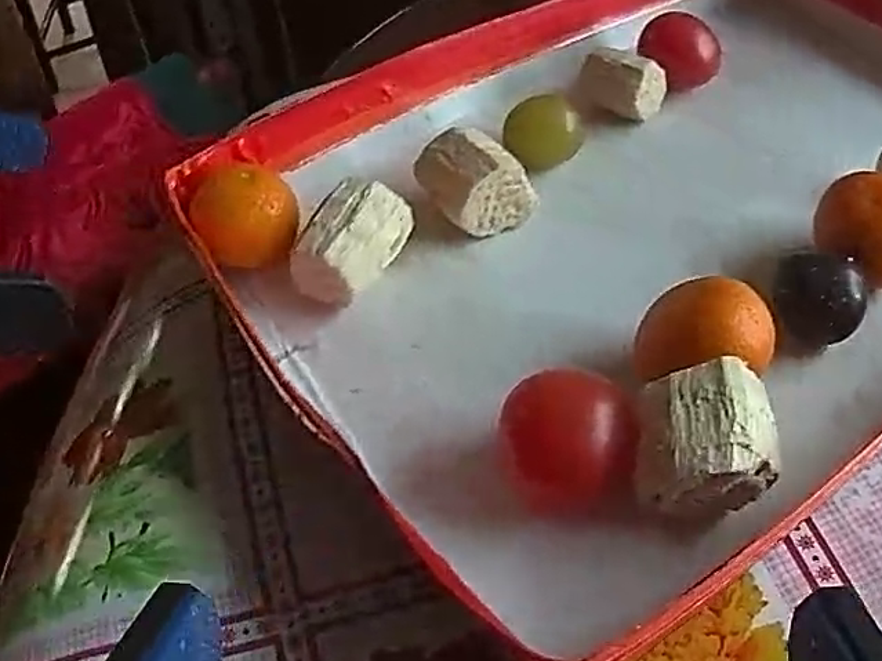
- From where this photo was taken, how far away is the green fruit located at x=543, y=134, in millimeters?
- 277 millimeters
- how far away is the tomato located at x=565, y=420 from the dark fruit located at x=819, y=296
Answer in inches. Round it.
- 3 inches
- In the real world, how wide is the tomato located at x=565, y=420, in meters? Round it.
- 0.03 meters
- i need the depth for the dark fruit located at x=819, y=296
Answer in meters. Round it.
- 0.22 meters
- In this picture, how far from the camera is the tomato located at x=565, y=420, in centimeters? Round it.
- 19 centimeters
